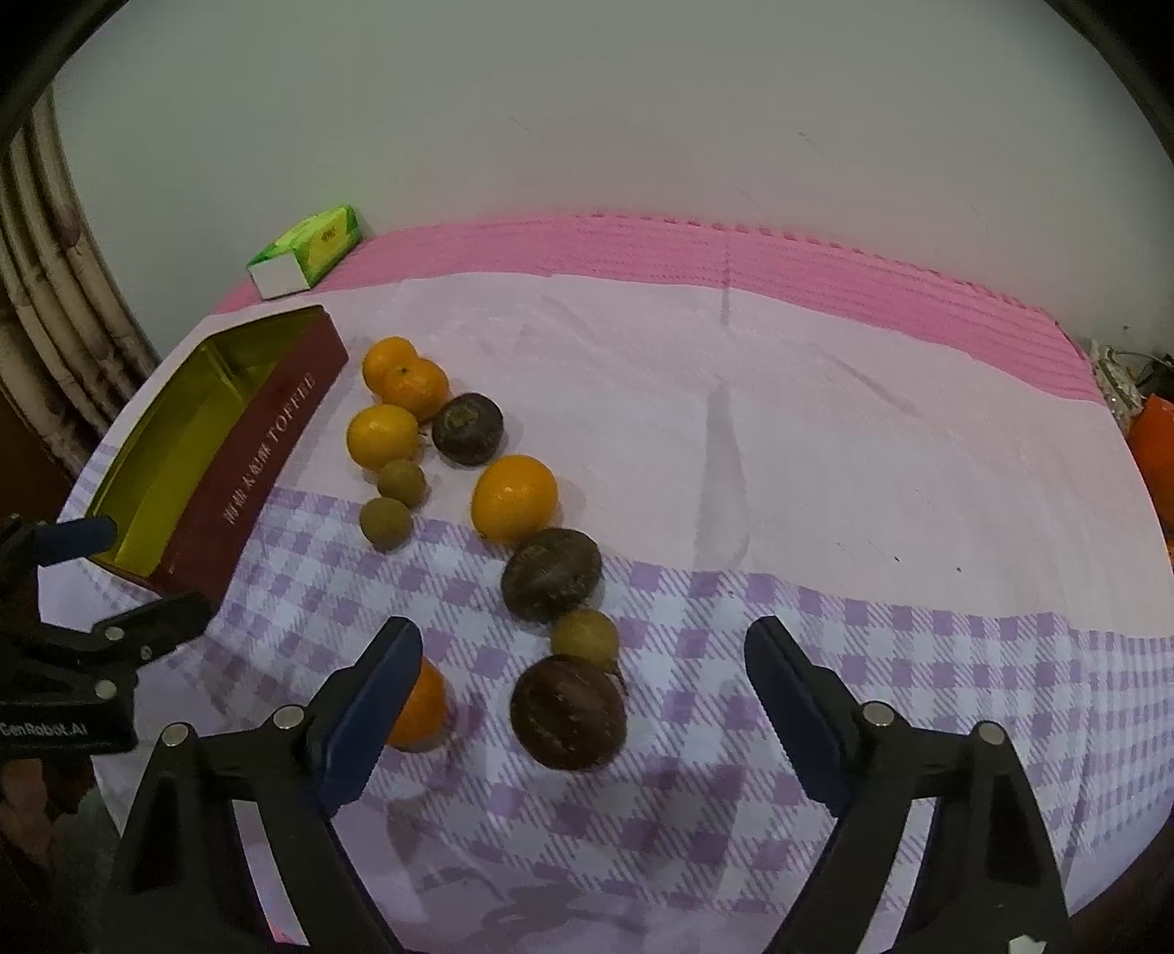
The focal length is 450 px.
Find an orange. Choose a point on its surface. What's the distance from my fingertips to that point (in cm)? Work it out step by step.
Where the fingertips would meet: at (587, 623), depth ≈ 12.9 cm
Orange: at (515, 494), depth ≈ 17.7 cm
Forward = object depth − fingertip depth = 17.7 − 12.9 = 4.8 cm
Right of the fingertips ≈ -2.8 cm
Down from the fingertips ≈ -3.8 cm
Straight-line distance = √(forward² + right² + down²) = √(4.8² + (-2.8)² + (-3.8)²) = 6.7 cm
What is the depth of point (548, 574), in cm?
15.5
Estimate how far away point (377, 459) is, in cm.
21.1
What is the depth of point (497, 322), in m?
0.302
